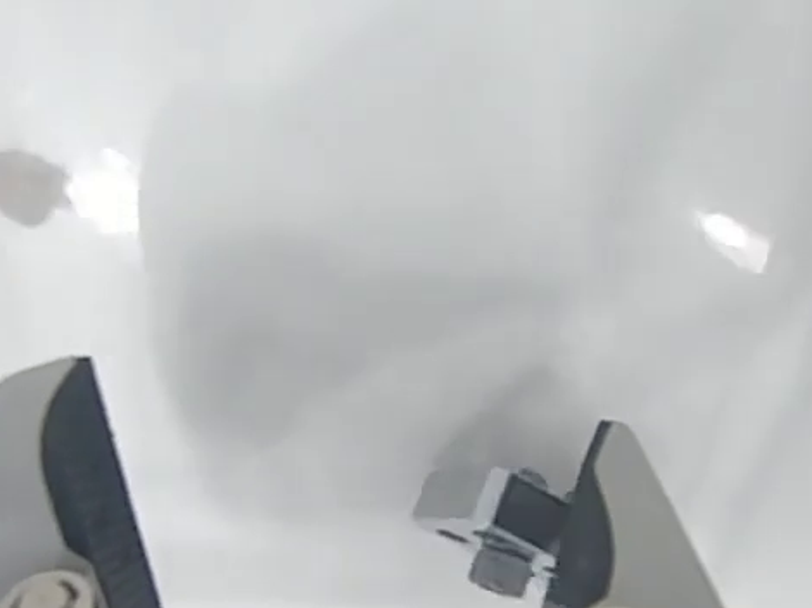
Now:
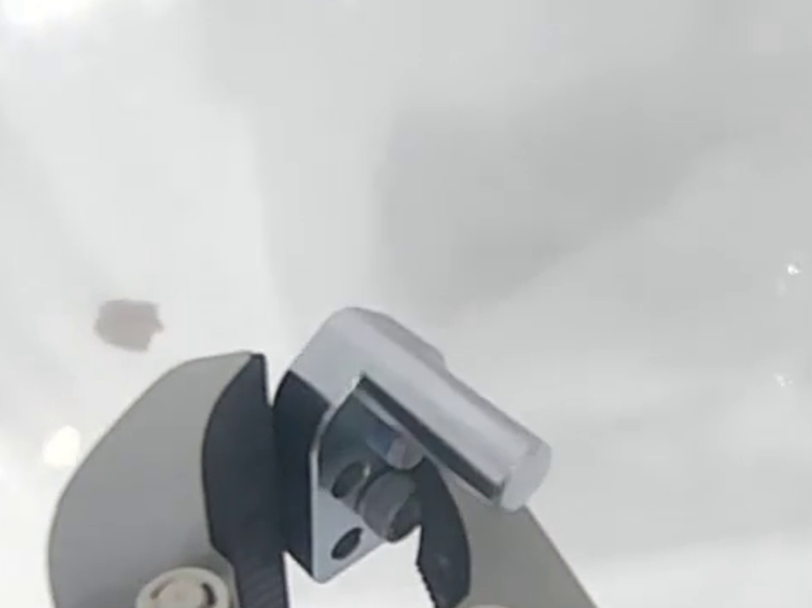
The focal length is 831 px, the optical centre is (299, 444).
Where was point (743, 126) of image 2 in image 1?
[759, 226]
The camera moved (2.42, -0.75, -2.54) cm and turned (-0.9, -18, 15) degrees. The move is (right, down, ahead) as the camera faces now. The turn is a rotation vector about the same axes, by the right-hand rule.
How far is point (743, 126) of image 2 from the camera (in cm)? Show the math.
In image 1: (759, 226)
Lens distortion: too large to triangulate
Estimated depth ≈ 11.7 cm
